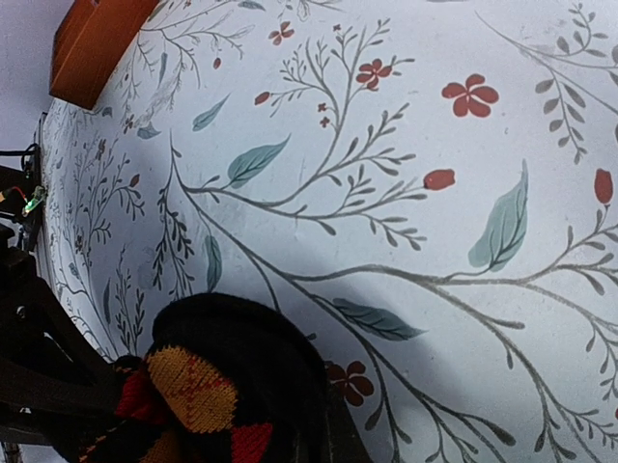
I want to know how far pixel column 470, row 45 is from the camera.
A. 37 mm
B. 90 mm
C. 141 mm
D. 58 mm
B

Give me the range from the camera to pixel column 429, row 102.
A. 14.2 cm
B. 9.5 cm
B

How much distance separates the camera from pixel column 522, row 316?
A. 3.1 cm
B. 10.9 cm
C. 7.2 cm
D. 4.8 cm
C

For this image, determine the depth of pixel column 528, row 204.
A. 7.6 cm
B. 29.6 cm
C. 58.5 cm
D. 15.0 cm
A

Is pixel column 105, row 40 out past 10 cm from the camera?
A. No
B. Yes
B

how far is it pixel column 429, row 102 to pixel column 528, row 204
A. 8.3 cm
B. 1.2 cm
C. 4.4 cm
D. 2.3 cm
C

